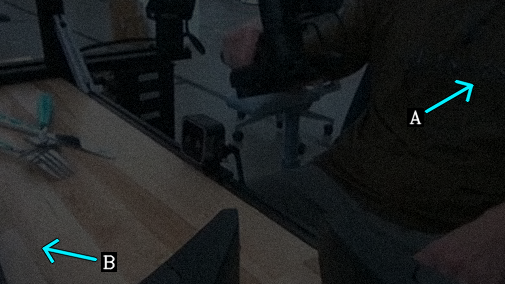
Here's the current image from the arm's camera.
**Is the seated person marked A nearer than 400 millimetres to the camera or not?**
No.

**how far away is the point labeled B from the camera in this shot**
The camera is 340 millimetres from the point labeled B.

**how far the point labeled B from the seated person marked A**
524 millimetres or so.

